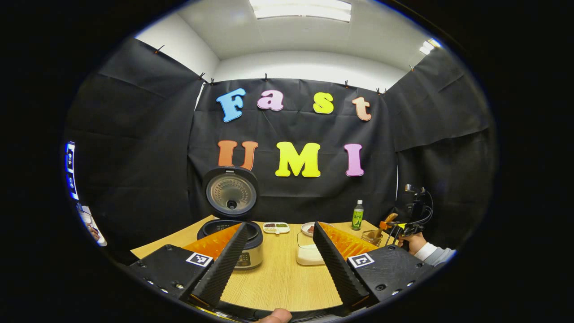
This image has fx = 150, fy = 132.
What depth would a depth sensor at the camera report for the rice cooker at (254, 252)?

About 33.3 cm

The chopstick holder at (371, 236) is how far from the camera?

About 44.4 cm

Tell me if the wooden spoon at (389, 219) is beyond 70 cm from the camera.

Nope

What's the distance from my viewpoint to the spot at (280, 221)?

About 102.0 cm

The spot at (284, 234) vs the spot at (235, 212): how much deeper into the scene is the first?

About 18.4 cm

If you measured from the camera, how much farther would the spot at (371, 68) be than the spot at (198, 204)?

About 27.0 cm

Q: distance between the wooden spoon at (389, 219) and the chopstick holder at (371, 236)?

About 11.2 cm

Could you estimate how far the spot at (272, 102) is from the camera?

About 108.9 cm

